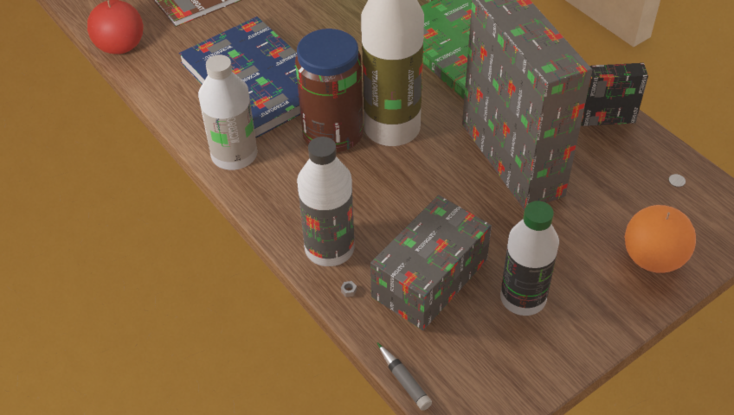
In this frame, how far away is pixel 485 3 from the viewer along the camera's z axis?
113.6cm

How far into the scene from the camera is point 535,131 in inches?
43.52

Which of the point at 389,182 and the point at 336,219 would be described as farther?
the point at 389,182

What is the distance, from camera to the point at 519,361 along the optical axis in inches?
41.99

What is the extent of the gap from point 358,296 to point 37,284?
1.41 m

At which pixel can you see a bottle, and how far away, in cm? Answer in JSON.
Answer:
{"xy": [326, 205], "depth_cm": 107.0}

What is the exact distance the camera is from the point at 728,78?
2722 millimetres

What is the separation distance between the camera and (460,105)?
1.33 metres

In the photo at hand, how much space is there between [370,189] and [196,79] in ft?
1.07

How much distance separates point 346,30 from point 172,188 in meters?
1.17

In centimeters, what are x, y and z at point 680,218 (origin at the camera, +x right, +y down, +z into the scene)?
(35.8, 1.2, 110.3)

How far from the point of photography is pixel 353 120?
1.24 m

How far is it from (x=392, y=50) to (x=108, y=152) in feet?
5.22

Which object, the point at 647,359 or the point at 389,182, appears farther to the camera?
the point at 647,359

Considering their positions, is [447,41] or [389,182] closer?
[389,182]

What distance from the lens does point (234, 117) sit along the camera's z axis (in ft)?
3.91

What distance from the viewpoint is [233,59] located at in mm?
1374

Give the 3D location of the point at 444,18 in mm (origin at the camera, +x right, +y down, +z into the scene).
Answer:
(114, -278, 1425)
